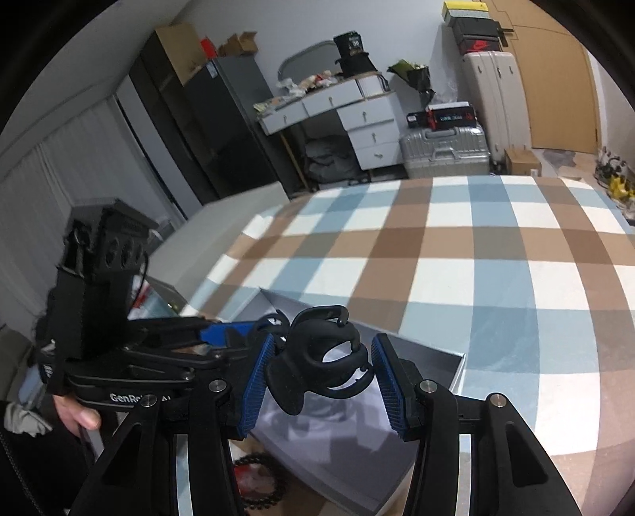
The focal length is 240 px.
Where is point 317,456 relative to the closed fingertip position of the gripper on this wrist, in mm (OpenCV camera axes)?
(-6, 97, 14)

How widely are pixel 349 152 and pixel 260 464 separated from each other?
1870mm

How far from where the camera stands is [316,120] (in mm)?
1788

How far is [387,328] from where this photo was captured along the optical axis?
0.212 meters

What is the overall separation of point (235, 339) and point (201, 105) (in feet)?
7.337

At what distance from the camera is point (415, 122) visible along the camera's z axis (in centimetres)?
108.7

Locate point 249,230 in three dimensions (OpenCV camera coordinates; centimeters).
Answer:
(-15.6, -9.4, 49.1)

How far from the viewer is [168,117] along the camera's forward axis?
178.6 cm

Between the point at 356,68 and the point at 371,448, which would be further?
the point at 356,68

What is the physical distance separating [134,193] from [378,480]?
12.452 ft

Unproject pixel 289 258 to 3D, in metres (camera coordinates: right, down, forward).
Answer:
(-0.054, -0.025, 0.369)

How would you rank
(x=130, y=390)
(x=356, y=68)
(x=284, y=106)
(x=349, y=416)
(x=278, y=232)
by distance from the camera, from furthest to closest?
(x=284, y=106)
(x=356, y=68)
(x=278, y=232)
(x=349, y=416)
(x=130, y=390)

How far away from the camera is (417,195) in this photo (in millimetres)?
364

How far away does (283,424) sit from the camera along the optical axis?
0.567ft

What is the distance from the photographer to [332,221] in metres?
0.406

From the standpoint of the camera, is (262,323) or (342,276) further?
(342,276)

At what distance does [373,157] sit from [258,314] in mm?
1539

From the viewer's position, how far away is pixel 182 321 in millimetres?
174

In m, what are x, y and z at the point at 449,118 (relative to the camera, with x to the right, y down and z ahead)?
(0.609, -0.762, 0.893)

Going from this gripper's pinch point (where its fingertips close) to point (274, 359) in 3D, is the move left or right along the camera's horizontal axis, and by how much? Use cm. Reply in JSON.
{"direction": "left", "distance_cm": 2.5}

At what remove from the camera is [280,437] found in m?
0.164

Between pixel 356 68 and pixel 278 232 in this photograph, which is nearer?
pixel 278 232

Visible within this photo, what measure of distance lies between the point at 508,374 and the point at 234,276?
1.315ft

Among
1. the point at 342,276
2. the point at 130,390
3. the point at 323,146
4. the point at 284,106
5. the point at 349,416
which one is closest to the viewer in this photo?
the point at 130,390

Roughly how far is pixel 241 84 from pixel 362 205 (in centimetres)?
187.2

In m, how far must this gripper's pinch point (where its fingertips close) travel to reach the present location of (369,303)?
0.123

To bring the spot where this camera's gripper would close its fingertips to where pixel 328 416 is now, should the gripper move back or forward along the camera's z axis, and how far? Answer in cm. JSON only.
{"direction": "forward", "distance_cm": 3.7}
